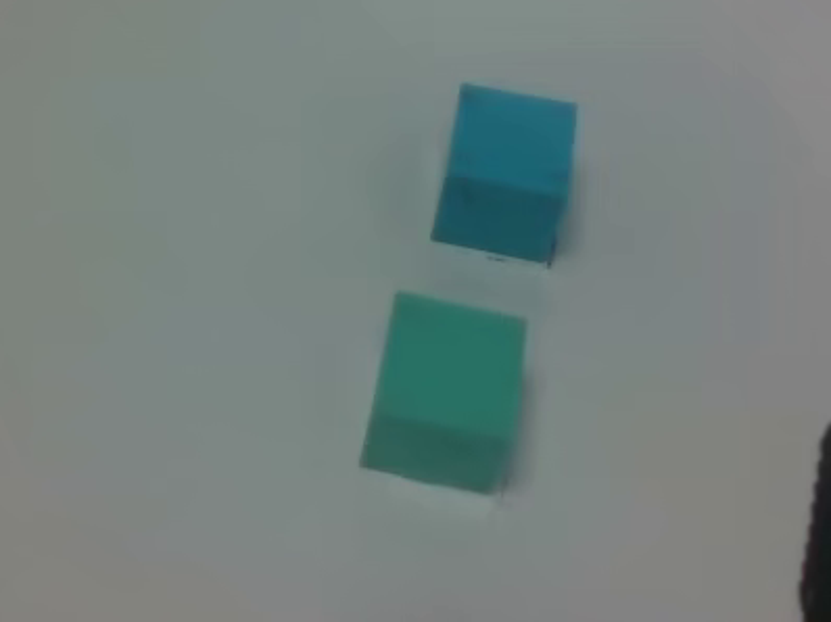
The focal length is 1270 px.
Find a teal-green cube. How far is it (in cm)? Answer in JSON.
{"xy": [441, 428], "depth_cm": 34.5}
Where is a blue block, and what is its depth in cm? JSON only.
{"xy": [512, 155], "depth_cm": 40.1}
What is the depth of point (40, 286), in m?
0.398
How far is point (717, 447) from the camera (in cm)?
38.5
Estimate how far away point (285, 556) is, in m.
0.350
